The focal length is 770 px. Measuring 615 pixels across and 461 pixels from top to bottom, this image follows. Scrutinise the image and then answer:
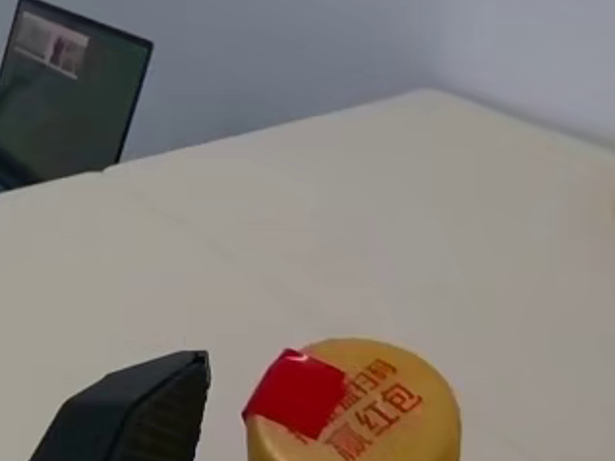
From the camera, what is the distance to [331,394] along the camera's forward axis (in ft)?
0.32

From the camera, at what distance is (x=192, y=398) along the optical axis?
90mm

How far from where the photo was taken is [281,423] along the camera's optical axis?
0.09m

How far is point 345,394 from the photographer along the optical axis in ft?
0.32

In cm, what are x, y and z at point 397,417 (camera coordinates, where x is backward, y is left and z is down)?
(-9.5, -1.2, 2.4)

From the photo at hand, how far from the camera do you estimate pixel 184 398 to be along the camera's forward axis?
89 millimetres

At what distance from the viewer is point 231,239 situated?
510 mm

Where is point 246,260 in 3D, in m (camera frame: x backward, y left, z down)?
(-0.484, 0.038, 0.020)

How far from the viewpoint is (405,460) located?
0.296ft

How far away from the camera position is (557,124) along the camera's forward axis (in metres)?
0.72

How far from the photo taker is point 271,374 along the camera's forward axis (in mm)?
99

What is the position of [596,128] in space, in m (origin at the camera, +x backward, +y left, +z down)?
(-0.686, -0.264, -0.092)

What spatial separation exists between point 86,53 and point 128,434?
34.07 inches
